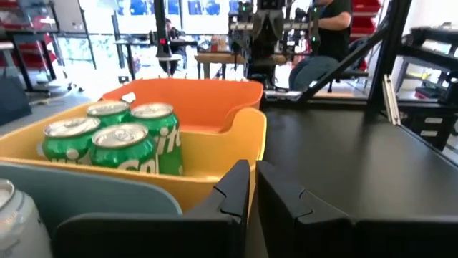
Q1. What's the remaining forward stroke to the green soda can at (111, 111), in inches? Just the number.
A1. 7.6

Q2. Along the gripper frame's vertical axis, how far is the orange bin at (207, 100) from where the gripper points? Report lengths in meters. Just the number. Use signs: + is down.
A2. 0.063

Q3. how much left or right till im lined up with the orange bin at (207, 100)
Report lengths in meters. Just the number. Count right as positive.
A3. -0.065

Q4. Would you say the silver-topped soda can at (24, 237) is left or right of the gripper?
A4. left

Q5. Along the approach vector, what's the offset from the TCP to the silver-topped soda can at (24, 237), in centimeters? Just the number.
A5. 2.1

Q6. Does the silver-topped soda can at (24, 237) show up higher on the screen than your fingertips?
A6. no

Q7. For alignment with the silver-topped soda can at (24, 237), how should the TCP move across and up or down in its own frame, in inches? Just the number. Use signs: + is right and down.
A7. -5.7, 2.4

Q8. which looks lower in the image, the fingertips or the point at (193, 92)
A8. the fingertips

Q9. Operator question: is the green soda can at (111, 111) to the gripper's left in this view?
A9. yes

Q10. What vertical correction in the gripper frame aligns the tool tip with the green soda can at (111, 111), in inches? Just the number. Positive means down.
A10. 0.9

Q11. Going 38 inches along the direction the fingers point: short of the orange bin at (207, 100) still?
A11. no

